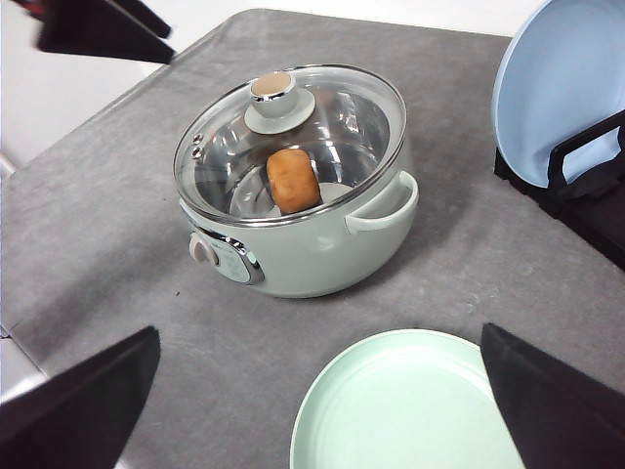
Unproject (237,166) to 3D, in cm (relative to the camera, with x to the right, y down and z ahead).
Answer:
(-9.7, -7.7, 51.3)

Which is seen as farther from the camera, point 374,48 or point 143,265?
point 374,48

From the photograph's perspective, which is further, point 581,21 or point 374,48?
point 374,48

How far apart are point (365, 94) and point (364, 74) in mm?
22

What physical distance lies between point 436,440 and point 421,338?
0.270 ft

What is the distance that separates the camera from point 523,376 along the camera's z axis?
0.098m

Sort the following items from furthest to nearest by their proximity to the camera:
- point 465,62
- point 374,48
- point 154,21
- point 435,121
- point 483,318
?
point 374,48
point 465,62
point 435,121
point 483,318
point 154,21

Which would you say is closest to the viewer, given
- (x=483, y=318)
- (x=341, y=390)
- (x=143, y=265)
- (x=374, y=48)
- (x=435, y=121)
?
(x=341, y=390)

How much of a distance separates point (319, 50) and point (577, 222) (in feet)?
1.842

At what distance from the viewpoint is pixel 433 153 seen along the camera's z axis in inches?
22.84

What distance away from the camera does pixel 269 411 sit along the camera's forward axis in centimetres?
40.9

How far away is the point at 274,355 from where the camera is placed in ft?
1.457

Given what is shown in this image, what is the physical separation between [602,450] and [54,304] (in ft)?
2.025

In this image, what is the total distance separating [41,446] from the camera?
75 mm

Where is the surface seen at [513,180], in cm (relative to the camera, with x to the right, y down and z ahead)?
(22.1, -6.1, 51.0)

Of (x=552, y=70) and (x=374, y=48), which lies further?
(x=374, y=48)

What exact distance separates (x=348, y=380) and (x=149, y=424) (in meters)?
0.198

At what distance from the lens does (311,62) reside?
80.2cm

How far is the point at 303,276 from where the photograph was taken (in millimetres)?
417

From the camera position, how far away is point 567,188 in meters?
0.465

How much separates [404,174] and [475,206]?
154 millimetres

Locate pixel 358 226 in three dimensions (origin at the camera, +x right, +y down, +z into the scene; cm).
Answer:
(3.2, -0.6, 37.6)

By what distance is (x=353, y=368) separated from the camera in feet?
1.311
